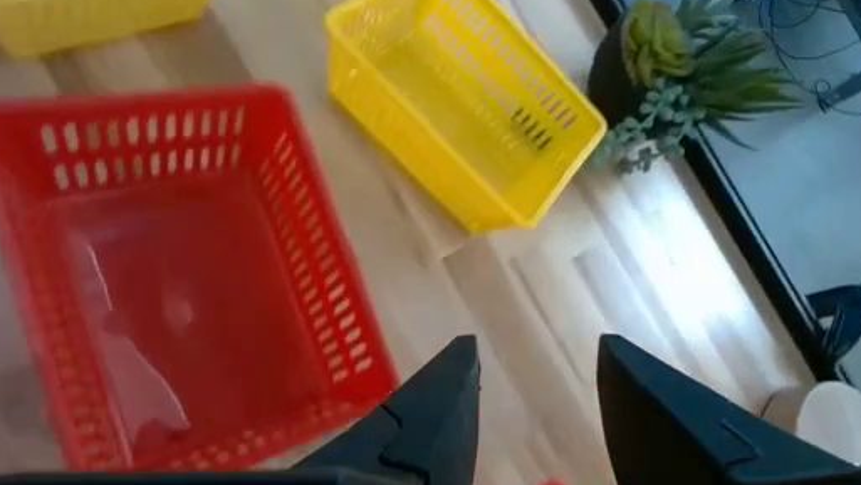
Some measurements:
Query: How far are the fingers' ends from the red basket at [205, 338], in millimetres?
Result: It measures 202 mm.
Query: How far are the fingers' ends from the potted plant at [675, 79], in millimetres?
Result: It measures 349 mm.
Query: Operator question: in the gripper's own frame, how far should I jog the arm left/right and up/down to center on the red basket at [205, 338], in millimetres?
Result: You'd move 143 mm to the left and 64 mm down.
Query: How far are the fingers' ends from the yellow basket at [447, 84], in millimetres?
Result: It measures 307 mm.
